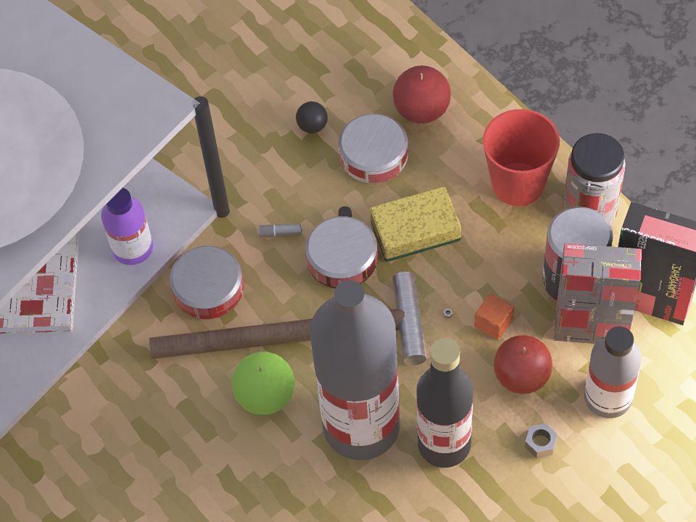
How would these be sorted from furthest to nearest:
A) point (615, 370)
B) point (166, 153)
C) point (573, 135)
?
point (573, 135) > point (166, 153) > point (615, 370)

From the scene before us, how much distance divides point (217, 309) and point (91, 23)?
1.568 ft

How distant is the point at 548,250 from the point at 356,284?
1.128 feet

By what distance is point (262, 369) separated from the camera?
197.8 centimetres

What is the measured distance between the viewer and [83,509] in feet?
6.48

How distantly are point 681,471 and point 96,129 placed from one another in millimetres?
751

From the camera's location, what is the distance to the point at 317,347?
5.897 feet

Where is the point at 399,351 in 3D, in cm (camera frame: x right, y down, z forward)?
(6.0, 10.5, 205.6)

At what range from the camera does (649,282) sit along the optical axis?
2001 millimetres

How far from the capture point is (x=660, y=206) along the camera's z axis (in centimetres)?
292.4

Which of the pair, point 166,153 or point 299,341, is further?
point 166,153

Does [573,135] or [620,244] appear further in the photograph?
[573,135]

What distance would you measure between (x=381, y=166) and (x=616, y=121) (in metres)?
0.97

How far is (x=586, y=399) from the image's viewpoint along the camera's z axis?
2.00 metres

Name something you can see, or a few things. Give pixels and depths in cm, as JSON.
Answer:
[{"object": "bottle", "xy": [356, 373], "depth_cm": 179.7}, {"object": "can", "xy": [373, 148], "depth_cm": 215.5}]

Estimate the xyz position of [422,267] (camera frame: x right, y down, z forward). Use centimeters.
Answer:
(8.9, 0.7, 211.0)

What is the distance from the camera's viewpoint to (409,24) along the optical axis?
7.510 feet

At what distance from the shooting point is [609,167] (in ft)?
6.63
